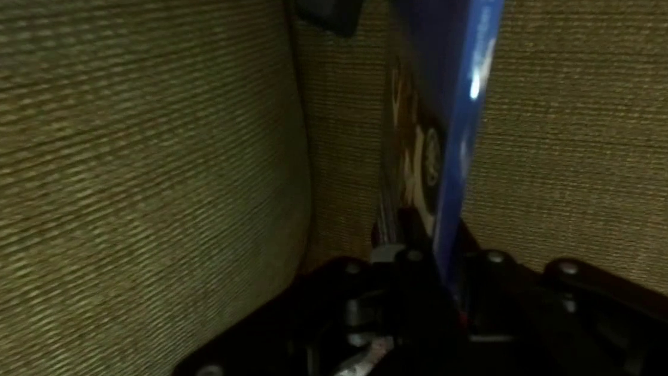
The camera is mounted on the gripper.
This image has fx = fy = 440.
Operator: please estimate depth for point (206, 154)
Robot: 0.247 m
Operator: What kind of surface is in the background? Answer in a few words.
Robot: Woven tan fabric, like upholstery
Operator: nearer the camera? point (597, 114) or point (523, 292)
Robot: point (523, 292)
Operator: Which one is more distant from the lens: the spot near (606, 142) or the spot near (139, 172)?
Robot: the spot near (606, 142)
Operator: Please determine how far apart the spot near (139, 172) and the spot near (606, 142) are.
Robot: 0.268 m
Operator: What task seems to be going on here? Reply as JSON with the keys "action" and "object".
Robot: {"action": "gripping or handling", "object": "thin, glossy blue item with a printed cover"}
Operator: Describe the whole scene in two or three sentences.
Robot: A dark gripper at the bottom of a dimly lit view is at the lower end of a thin, glossy blue item, possibly a book or case, with a printed picture on its side. Behind it is tan, ribbed fabric that looks like upholstery, with a padded section on the left meeting another section at a seam. A small dark object is partly visible at the top.
